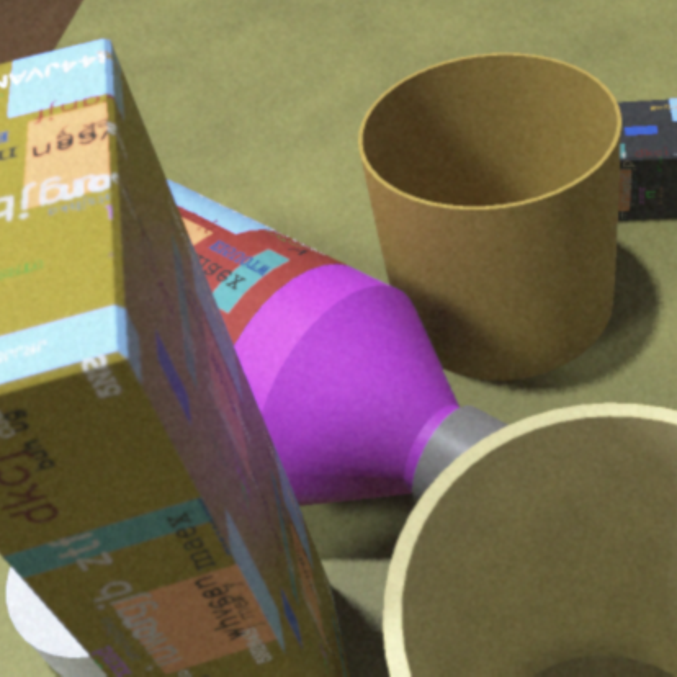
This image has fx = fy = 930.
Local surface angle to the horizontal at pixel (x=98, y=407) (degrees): 90
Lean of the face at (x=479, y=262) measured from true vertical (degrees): 0
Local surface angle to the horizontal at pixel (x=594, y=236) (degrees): 90
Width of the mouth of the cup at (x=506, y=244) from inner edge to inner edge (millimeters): 77
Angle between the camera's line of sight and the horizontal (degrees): 46
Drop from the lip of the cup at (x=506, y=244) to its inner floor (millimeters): 72
